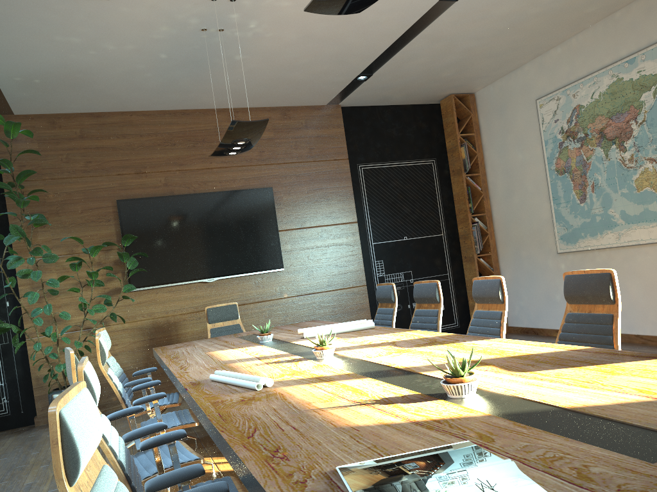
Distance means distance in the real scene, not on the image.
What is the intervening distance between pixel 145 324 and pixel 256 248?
1.75 m

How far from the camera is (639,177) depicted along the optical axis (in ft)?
20.5

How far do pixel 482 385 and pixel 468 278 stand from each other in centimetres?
669

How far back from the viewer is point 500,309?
418cm

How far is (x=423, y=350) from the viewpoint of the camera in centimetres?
333

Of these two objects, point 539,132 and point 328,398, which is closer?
point 328,398

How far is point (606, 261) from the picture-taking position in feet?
22.4

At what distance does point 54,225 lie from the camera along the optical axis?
22.6 feet

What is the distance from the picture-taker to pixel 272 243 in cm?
778

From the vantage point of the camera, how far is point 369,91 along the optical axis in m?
7.90

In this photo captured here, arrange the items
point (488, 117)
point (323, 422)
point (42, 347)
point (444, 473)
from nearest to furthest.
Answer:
point (444, 473), point (323, 422), point (42, 347), point (488, 117)

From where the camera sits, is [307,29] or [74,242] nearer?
[307,29]

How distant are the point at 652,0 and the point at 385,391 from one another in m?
5.68

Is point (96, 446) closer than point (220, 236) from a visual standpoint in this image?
Yes

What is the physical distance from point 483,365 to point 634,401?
908 mm

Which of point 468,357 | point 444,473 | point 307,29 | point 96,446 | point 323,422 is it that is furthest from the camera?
point 307,29

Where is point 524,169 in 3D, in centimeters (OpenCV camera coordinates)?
(273, -144, 793)

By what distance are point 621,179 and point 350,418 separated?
5.70 meters

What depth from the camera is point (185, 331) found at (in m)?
7.38

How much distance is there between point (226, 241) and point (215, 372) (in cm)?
441

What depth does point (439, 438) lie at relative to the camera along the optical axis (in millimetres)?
1690

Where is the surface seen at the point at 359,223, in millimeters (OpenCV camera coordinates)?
(462, -728, 8433)

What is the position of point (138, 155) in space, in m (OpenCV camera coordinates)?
(-2.43, -1.50, 7.28)
